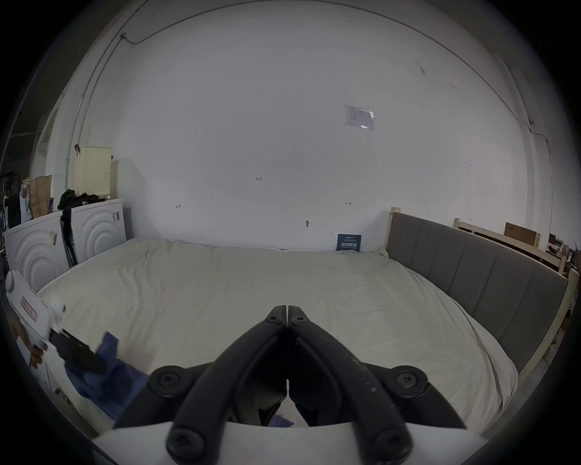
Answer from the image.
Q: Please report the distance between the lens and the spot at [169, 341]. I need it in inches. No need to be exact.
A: Depth: 13 in.
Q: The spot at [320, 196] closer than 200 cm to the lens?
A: Yes
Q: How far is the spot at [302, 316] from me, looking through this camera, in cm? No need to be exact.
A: 9 cm, roughly.
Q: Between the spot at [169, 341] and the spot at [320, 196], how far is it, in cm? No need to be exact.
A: The distance is about 109 cm.
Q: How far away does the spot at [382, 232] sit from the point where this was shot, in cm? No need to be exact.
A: Estimated at 116 cm.
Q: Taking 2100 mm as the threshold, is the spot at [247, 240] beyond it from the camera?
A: No
